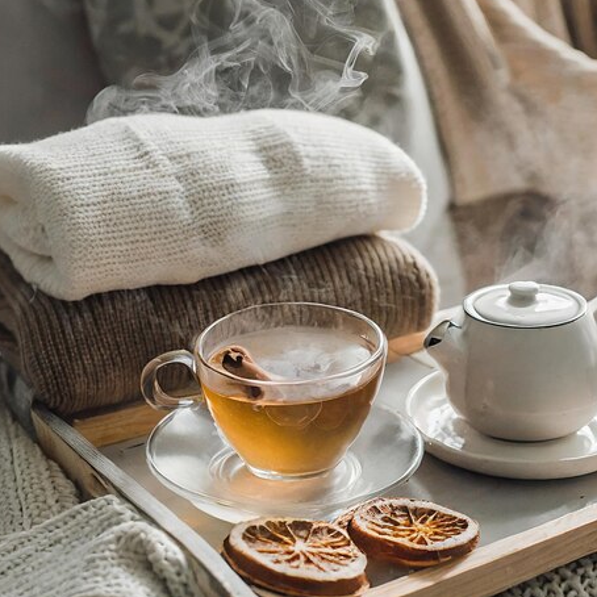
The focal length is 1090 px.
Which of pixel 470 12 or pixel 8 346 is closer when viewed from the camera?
pixel 8 346

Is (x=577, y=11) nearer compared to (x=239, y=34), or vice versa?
(x=239, y=34)

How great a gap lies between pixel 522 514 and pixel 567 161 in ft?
2.34

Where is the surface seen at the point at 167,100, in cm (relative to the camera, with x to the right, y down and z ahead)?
(-13, -19, 108)

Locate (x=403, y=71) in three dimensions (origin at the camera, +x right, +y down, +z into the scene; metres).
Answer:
(0.12, -0.25, 1.22)

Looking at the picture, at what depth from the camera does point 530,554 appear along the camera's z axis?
64 cm

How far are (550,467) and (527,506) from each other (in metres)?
0.03

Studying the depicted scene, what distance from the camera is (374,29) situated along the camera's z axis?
1.20 meters

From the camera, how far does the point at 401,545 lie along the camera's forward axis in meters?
0.63

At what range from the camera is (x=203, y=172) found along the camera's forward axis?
843mm

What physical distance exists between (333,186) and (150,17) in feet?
1.25

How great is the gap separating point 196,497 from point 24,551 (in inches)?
4.3

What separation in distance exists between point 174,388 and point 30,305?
126mm

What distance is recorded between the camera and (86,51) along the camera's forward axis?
1.19 meters

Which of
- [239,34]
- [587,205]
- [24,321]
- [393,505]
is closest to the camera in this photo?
[393,505]

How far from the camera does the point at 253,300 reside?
870 mm

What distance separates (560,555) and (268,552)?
18cm

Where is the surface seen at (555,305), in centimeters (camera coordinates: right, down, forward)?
(18, 1, 76)

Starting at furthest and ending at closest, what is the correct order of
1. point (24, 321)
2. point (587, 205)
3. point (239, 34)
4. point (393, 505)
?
point (587, 205) > point (239, 34) > point (24, 321) > point (393, 505)

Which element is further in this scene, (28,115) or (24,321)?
(28,115)

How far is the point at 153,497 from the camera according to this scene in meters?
0.69

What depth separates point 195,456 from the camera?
76 cm

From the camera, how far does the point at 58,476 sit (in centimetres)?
77
